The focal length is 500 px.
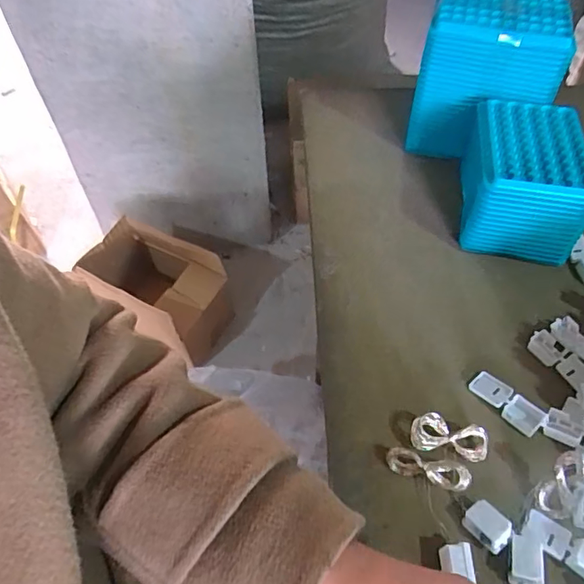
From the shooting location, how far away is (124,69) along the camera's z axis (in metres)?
0.94

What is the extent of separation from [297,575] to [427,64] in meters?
0.43

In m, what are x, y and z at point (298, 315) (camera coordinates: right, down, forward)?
(0.017, 0.059, 1.238)

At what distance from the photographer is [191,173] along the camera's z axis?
3.737 feet

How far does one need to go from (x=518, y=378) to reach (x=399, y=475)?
12.6 cm

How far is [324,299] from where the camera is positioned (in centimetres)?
42.5

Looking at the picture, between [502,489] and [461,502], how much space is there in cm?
3.0

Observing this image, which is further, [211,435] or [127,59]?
[127,59]

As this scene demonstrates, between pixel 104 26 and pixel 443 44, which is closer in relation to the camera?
pixel 443 44

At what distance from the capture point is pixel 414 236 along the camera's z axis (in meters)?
0.47

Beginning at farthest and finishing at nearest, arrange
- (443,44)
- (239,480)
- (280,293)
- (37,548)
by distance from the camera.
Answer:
(280,293) > (443,44) > (239,480) > (37,548)

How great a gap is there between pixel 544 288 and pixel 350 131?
27.1cm

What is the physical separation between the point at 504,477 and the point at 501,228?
0.21 m

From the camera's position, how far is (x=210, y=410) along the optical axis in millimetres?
272

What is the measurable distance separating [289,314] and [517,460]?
92.5 centimetres

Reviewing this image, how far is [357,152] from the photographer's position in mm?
539

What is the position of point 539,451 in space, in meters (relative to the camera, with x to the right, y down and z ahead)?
(0.175, 0.113, 0.345)

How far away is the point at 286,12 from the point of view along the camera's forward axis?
1.24 meters

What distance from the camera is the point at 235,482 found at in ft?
0.76

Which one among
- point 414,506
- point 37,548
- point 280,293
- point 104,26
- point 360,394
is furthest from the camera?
point 280,293

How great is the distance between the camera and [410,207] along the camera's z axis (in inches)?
19.37

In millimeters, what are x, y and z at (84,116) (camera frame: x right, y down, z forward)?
(-418, -354, 1019)

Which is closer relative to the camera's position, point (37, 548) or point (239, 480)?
point (37, 548)
